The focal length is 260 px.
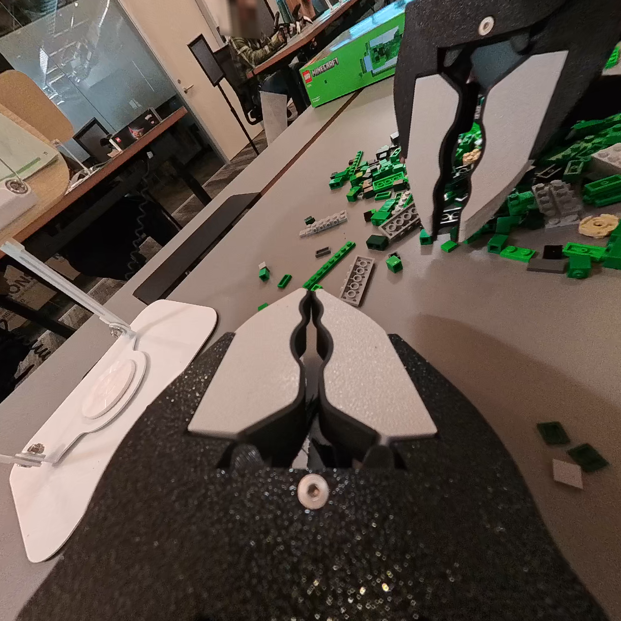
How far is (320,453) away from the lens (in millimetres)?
147

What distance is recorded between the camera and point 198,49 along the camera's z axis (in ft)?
7.30

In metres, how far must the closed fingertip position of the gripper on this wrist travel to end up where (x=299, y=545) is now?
0.11

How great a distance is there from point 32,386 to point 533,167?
2.082 feet

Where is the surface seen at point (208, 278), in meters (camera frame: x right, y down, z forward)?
(-0.133, -0.042, 0.341)

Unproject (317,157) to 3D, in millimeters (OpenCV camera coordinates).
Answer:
(12, -252, 429)

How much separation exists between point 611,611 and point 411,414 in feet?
0.31

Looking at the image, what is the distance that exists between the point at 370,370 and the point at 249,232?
0.33m

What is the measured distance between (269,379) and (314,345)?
0.12 meters

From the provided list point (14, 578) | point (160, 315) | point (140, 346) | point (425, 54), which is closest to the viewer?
point (425, 54)

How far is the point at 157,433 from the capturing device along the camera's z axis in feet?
0.21

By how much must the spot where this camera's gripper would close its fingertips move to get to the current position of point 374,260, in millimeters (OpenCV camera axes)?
(53, -33, 73)

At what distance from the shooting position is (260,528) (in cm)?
4.5

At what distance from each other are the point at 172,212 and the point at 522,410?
4.27 metres

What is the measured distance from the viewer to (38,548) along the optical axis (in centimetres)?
19.0

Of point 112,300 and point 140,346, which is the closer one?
point 140,346

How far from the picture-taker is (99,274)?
63.29 inches

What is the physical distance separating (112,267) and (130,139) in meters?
0.75

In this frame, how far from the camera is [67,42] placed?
2516 mm

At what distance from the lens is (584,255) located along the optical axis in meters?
0.14

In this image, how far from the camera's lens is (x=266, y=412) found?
0.223 ft

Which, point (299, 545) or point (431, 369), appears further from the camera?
point (431, 369)

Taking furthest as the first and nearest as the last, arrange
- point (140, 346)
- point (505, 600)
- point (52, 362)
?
1. point (52, 362)
2. point (140, 346)
3. point (505, 600)

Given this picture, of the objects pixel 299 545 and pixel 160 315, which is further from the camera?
pixel 160 315

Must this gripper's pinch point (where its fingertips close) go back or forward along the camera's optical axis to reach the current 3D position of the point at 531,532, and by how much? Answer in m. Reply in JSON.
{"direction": "back", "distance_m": 0.096}

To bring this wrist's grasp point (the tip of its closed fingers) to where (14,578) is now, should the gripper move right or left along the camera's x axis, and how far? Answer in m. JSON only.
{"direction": "left", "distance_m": 0.213}

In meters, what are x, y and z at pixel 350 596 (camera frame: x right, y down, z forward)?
(0.006, 0.042, 0.038)
